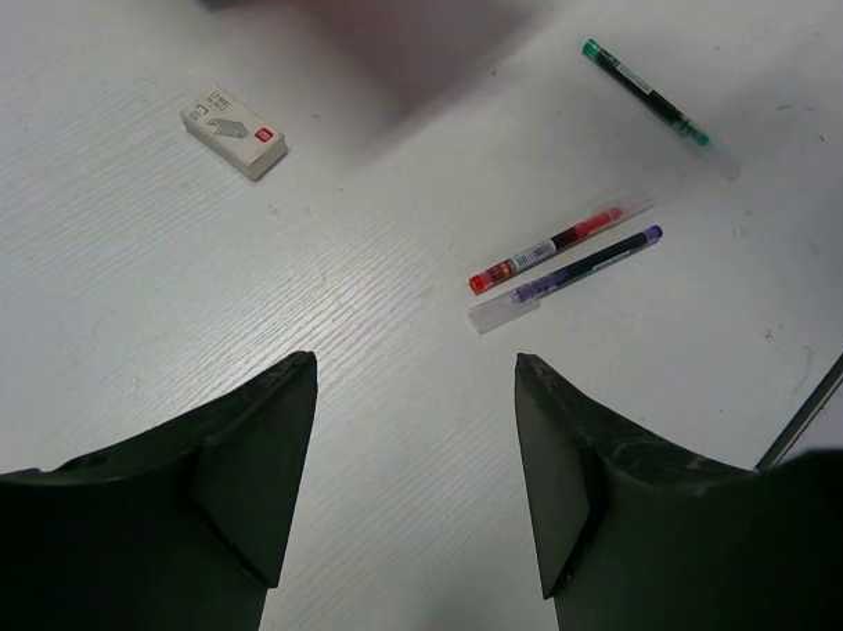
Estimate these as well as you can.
How far apart sideways are the gripper tips and the small white eraser at column 216, row 118, and in what direction?
=> left by 12.3 cm
If the hand keeps moving straight where it points, how far until the fingertips are level with the small white eraser at column 216, row 118?
=> 20.2 cm
